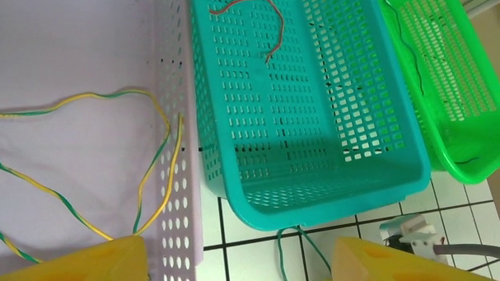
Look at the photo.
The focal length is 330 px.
- My fingers vs the lilac basket near (56, 41): how far apart, left to right?
[a] left 169 millimetres
[b] right 169 millimetres
- [a] left 169 millimetres
- Along the direction of approach, how far does the lilac basket near (56, 41) lie ahead of the tips?
[a] 396 millimetres
[b] 237 millimetres
- [b] 237 millimetres
- How far are the tips of the gripper jaws from the green basket near (467, 172)?
[a] 446 millimetres
[b] 1335 millimetres
[c] 772 millimetres
[d] 2309 millimetres
- [a] 446 millimetres
- How much should the hand move up or down, in its own frame, to line up with the lilac basket near (56, 41)?
- Up 15 millimetres.
